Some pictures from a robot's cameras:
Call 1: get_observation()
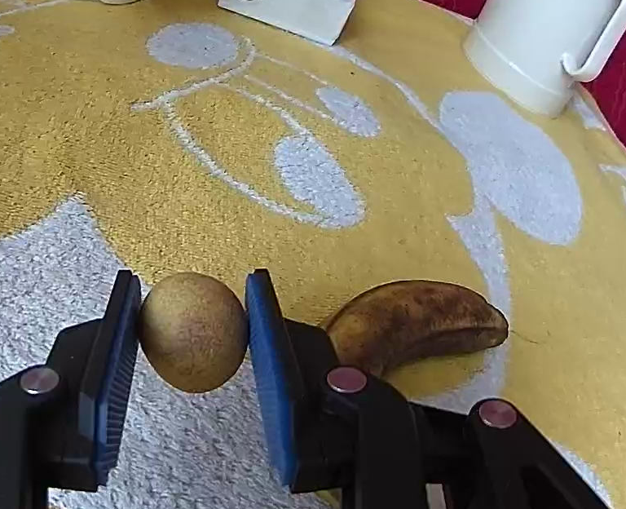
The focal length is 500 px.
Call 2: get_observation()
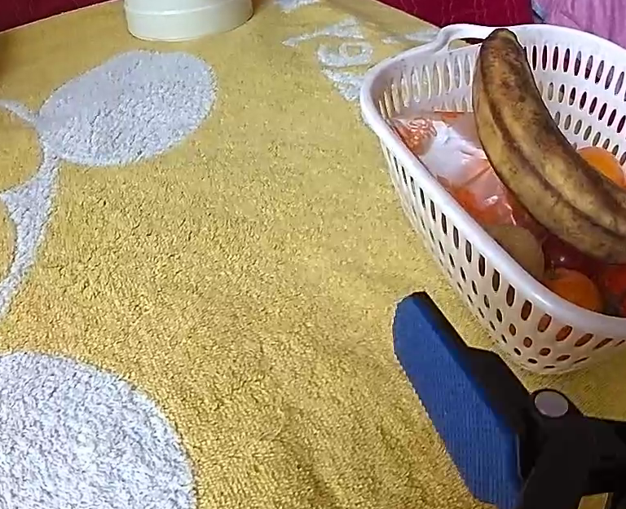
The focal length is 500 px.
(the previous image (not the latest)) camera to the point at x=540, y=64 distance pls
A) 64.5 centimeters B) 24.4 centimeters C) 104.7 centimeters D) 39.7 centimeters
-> D
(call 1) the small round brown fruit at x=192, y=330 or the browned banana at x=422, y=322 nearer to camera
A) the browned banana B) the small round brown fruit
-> B
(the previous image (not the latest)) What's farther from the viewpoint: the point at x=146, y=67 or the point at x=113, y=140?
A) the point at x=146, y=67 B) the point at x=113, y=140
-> A
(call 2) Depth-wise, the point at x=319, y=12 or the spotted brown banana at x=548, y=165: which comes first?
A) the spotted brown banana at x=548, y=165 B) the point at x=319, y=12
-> A
